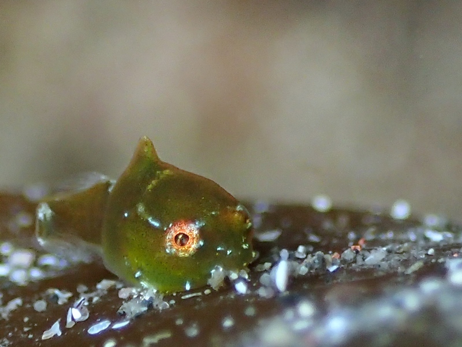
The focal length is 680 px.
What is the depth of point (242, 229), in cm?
3.6
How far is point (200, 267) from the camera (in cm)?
3.5
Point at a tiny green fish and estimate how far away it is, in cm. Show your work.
Location: (150, 225)
Endpoints: (37, 214), (250, 235)
Span in pixels = sqrt((250 - 37)**2 + (235 - 214)**2) = 214 px
True span ~ 1.1 cm
Depth = focal length * true span / span in pixels = 680 * 1.1 / 214 = 3.5 cm
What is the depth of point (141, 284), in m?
0.04
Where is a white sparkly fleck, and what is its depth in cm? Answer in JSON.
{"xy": [281, 272], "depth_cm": 3.3}
